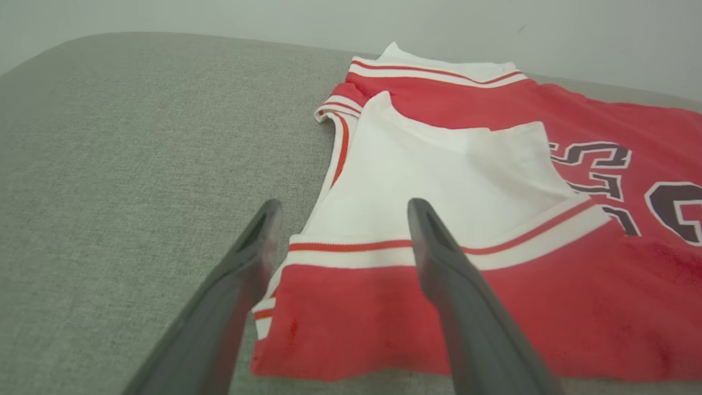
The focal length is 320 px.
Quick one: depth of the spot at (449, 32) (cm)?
48.8 centimetres
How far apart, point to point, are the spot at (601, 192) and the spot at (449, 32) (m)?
0.383 metres
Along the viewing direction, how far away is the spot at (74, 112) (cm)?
21.8 centimetres
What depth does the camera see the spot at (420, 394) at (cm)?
12.2 centimetres
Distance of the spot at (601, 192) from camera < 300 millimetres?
Yes
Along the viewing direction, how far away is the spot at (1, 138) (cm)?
19.6 centimetres
